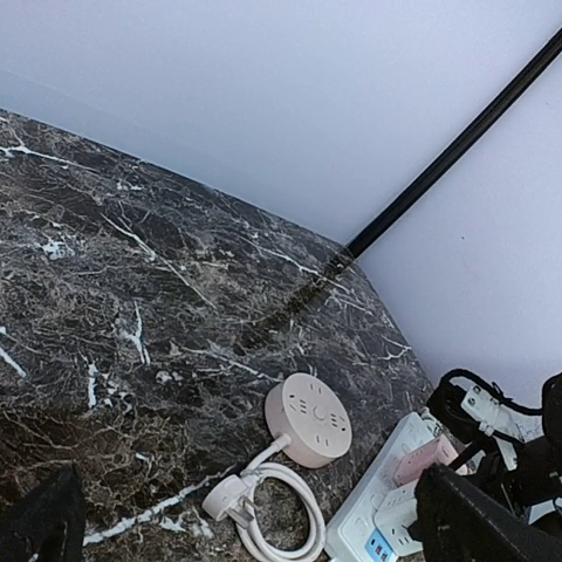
From the fingertips, the distance to the white power strip at pixel (354, 539) comes to 11.2in.
